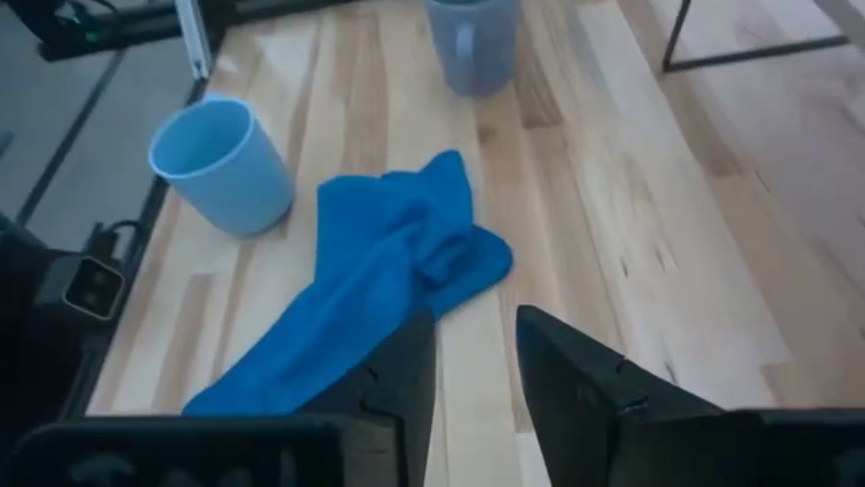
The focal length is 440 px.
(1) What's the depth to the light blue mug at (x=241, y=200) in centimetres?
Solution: 35.6 centimetres, roughly.
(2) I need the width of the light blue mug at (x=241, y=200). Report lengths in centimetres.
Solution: 8.1 centimetres wide.
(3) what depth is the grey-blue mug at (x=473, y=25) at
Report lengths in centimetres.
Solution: About 37.3 centimetres from the camera.
